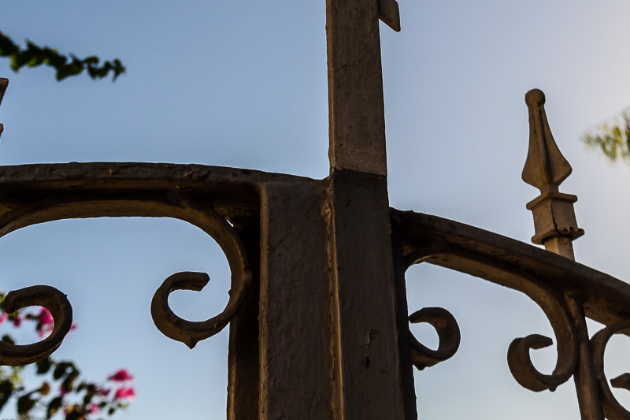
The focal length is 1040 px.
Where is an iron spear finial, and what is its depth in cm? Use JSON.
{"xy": [548, 183], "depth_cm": 74.4}
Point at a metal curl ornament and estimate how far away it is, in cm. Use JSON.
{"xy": [61, 300], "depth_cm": 52.7}
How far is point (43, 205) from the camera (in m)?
0.56
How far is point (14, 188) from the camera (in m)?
0.55
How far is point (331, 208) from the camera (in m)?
0.58
